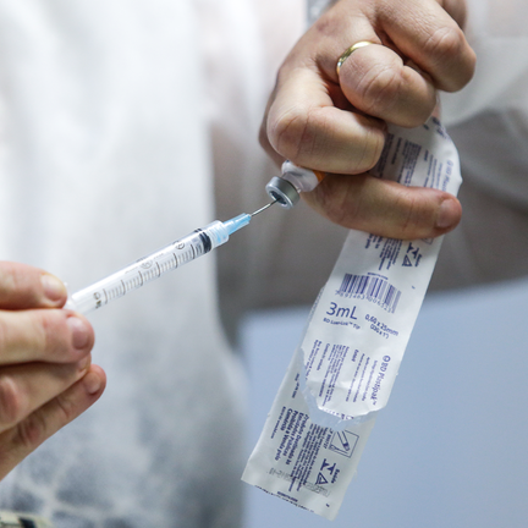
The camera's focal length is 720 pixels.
width of the syringe located at [157, 263] in scene: 0.4 inches
real distance the plastic syringe package located at [352, 341] to the syringe located at [157, 263]: 3.2 inches
the plastic syringe package located at [352, 341] width, estimated: 1.5 inches
